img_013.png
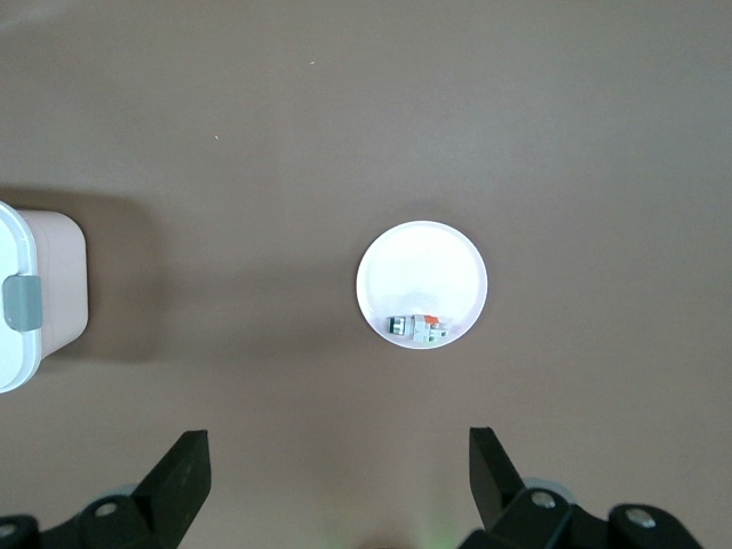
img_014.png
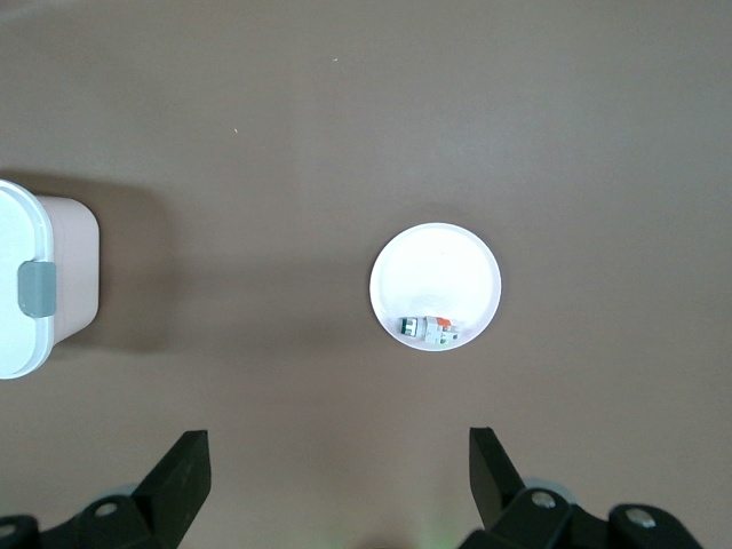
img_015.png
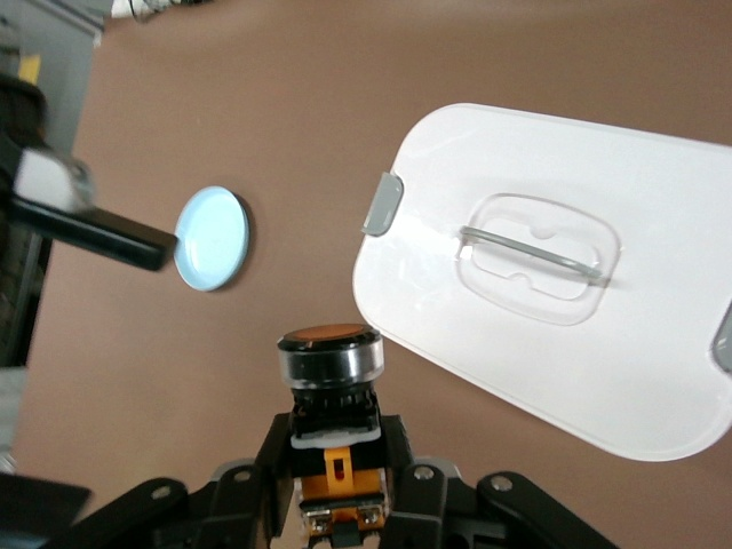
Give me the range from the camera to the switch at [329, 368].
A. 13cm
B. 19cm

A

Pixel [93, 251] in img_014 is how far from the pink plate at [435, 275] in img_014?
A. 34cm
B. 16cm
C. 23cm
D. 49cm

D

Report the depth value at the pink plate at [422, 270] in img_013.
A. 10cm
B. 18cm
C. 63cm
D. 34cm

C

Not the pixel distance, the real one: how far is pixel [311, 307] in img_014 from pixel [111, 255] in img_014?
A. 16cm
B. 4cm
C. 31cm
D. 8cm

C

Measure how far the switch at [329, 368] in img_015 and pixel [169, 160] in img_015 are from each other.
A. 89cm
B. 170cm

A

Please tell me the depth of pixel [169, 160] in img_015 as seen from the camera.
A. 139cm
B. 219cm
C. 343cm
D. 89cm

D

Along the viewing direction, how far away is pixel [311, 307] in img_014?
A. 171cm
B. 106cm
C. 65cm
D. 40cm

C

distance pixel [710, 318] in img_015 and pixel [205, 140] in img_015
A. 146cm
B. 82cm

B

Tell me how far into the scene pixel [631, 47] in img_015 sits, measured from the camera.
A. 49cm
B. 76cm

A

